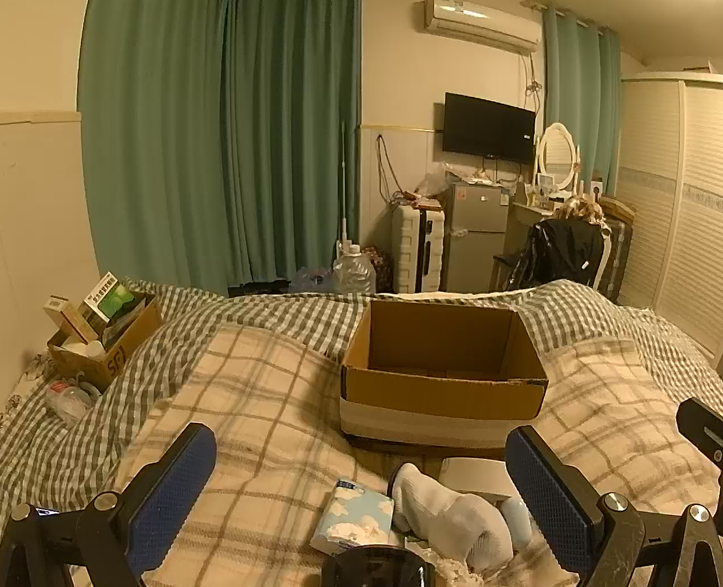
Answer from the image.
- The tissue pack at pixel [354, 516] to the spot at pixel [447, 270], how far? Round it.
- Somewhere around 2.1 m.
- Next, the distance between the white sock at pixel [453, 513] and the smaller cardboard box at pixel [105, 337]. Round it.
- Around 0.6 m.
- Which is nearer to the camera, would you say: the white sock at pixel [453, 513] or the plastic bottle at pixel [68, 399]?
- I'd say the white sock.
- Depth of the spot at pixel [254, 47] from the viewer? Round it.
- It's about 1.9 m away.
